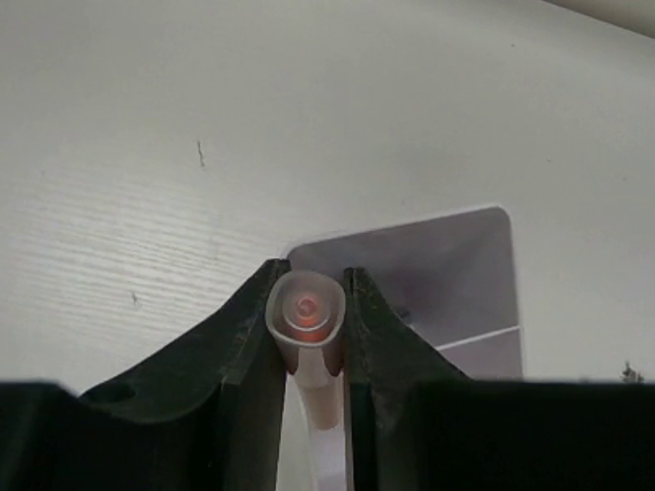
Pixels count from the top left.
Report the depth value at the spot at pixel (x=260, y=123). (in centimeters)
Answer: Looks like 37.7 centimeters.
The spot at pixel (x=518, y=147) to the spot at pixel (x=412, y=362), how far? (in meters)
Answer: Close to 0.350 meters.
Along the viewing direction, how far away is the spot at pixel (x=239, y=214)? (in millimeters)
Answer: Maybe 360 millimeters.
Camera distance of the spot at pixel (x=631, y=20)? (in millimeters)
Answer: 450 millimeters from the camera.
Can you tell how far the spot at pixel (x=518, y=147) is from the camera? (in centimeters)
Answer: Its depth is about 40.9 centimeters.
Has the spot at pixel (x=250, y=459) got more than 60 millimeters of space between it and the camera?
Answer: yes
